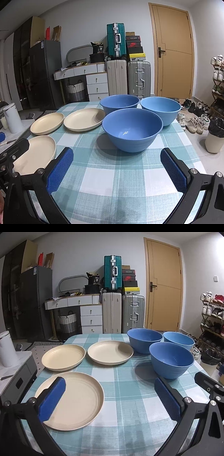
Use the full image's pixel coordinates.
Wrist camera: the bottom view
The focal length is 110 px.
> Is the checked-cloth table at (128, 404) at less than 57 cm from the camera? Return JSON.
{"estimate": true}
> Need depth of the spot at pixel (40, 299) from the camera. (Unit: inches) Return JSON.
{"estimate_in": 53.8}
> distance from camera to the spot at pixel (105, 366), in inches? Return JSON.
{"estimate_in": 15.2}
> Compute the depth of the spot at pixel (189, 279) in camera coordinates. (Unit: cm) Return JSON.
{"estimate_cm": 153.2}
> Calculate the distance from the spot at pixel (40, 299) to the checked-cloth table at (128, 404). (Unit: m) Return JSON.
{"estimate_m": 1.904}
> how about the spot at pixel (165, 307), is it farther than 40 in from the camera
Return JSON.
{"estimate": true}
